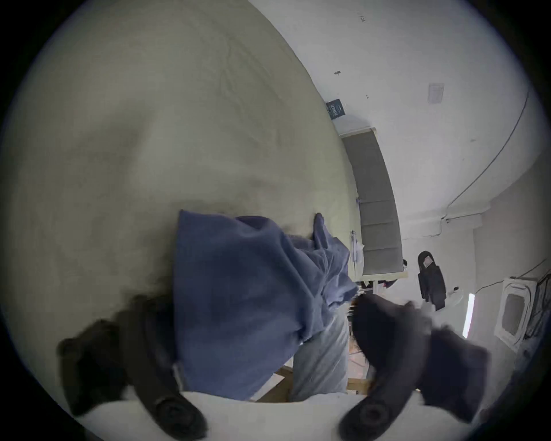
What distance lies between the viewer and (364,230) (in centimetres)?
96.5

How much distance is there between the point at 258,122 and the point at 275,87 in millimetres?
138

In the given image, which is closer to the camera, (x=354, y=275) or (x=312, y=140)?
(x=312, y=140)

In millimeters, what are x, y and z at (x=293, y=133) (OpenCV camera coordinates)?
(32, -162, 271)

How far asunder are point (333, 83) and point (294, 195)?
109.1cm

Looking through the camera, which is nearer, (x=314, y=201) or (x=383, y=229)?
(x=314, y=201)

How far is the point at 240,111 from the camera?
0.150 meters

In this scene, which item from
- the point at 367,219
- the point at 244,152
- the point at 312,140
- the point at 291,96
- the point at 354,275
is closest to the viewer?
the point at 244,152

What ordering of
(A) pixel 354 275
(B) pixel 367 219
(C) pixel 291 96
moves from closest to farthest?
(C) pixel 291 96, (A) pixel 354 275, (B) pixel 367 219

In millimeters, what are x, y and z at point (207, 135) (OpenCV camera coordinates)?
(-56, -70, 113)

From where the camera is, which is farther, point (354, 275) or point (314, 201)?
point (354, 275)

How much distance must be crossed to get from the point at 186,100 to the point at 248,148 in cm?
7.9

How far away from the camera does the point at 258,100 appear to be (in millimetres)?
179

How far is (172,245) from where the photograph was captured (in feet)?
0.228

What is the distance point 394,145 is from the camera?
4.202 ft

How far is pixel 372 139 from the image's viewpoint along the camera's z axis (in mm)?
1064

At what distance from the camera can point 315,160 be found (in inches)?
14.41

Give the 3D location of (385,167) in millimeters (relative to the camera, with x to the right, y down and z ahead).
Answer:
(803, -396, 975)

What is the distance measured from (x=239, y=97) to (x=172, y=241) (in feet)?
0.556

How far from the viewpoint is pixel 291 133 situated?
26.1 cm

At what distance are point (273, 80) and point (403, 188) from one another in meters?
2.812

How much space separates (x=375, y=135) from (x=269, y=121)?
135.7 centimetres

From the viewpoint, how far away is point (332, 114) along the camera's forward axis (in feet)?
3.447
